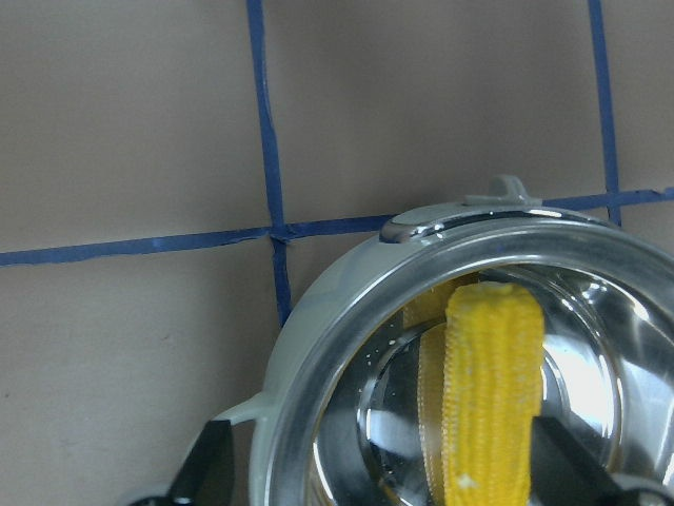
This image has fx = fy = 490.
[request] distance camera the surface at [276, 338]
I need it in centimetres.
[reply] Its depth is about 33.9cm.
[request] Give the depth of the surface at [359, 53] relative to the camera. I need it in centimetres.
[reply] 33.7cm or so.
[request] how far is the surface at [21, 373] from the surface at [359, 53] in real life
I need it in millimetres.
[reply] It comes to 314mm.
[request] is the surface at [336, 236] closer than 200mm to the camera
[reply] no
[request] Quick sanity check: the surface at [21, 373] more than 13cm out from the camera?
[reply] yes
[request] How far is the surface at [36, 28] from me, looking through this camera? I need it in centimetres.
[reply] Depth: 31.3cm.
